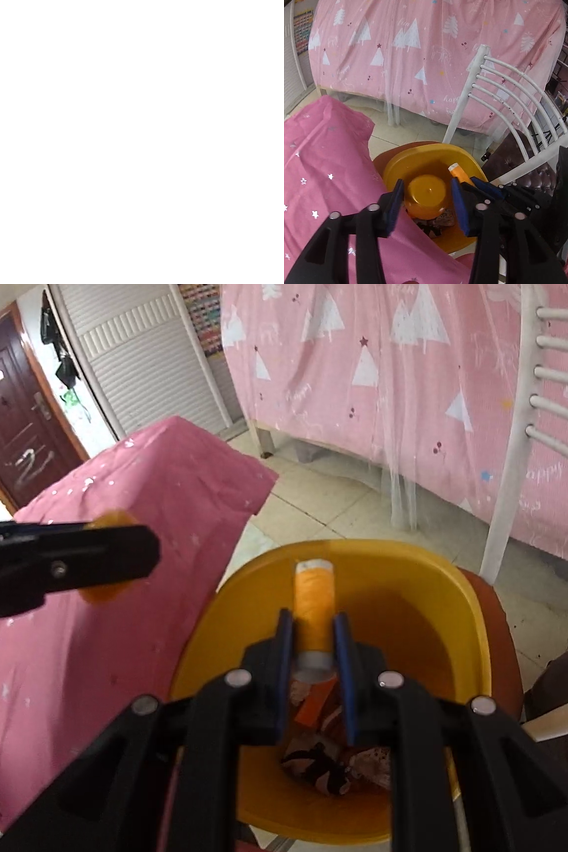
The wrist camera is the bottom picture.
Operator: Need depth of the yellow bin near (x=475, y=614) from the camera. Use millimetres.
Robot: about 168 mm
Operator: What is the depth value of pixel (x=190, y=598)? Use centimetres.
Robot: about 22.1 cm
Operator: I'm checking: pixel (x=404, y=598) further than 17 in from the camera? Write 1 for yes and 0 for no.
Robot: 0
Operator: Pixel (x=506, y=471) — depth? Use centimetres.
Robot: about 28.4 cm
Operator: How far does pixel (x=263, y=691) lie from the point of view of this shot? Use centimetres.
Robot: about 7.8 cm
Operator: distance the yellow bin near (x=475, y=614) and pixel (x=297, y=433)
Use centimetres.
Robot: about 126.0 cm
